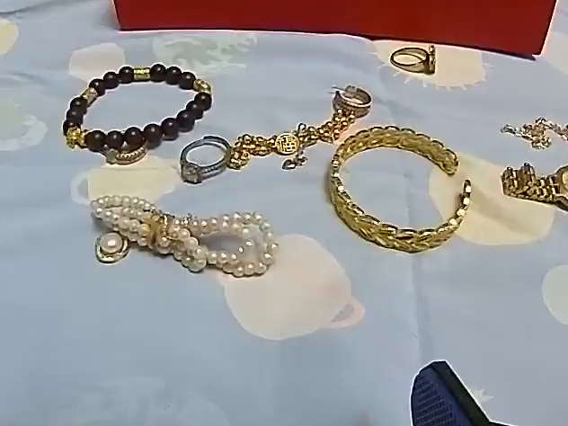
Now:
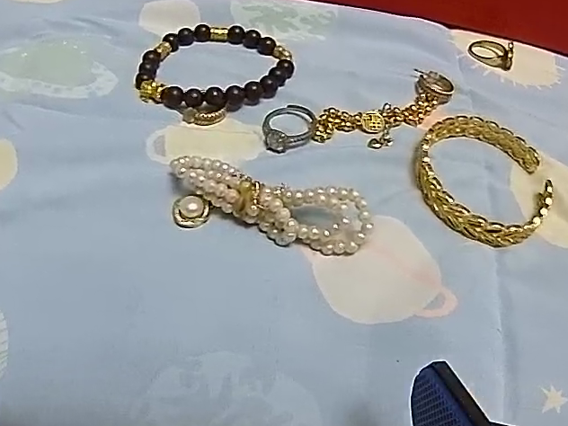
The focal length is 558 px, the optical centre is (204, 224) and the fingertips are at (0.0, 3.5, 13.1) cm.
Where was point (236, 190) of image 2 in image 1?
[147, 225]
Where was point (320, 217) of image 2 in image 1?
[229, 242]
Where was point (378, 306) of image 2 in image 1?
[288, 321]
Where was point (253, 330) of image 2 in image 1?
[167, 353]
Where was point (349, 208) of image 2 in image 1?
[252, 232]
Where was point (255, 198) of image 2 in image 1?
[164, 230]
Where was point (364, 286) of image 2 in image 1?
[274, 303]
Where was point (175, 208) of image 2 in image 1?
[97, 245]
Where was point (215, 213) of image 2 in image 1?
[133, 247]
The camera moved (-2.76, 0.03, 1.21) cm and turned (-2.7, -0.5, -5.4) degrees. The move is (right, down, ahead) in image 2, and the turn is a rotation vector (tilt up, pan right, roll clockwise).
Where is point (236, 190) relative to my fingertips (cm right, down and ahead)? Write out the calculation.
In image 1: (147, 225)
Lens distortion: small
Corrected for the turn = (147, 225) rotated by (2.7, 0.5, 5.4) degrees = (153, 194)
Parallax in x = 153 - 236 = -83 px
Pixels from centre = 153 - 204 = -51 px
Depth = (focal length · move right - pixels from centre · move ahead) / parallax = (558 · (-2.76) - (-51) · 1.21) / (-83) = (-1540.08 - (-61.71)) / (-83) = -1478.37 / (-83) = 17.8 cm
Right of the camera = (x - centre x) · depth / focal length = (236 - 204) · 17.8 / 558 = 1.0 cm
Down from the camera = (y - centre y) · depth / focal length = (190 - 224) · 17.8 / 558 = -1.1 cm
Offset = (right, down, depth) - fingertips = (1.0, -1.1, 17.8) - (0.0, 3.5, 13.1) = (1.0, -4.6, 4.7) cm
Between the fingers? no
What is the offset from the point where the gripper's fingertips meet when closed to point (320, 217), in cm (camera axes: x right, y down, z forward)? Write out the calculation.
In image 1: (229, 242)
Lens distortion: small
Corrected for the turn = (229, 242) rotated by (2.7, 0.5, 5.4) degrees = (233, 218)
Parallax in x = 233 - 320 = -87 px
Pixels from centre = 233 - 204 = 29 px
Depth = (focal length · move right - pixels from centre · move ahead) / parallax = (558 · (-2.76) - 29 · 1.21) / (-87) = (-1540.08 - 35.09) / (-87) = -1575.17 / (-87) = 18.1 cm
Right of the camera = (x - centre x) · depth / focal length = (320 - 204) · 18.1 / 558 = 3.8 cm
Down from the camera = (y - centre y) · depth / focal length = (217 - 224) · 18.1 / 558 = -0.2 cm
Offset = (right, down, depth) - fingertips = (3.8, -0.2, 18.1) - (0.0, 3.5, 13.1) = (3.8, -3.7, 5.0) cm
Between the fingers? no
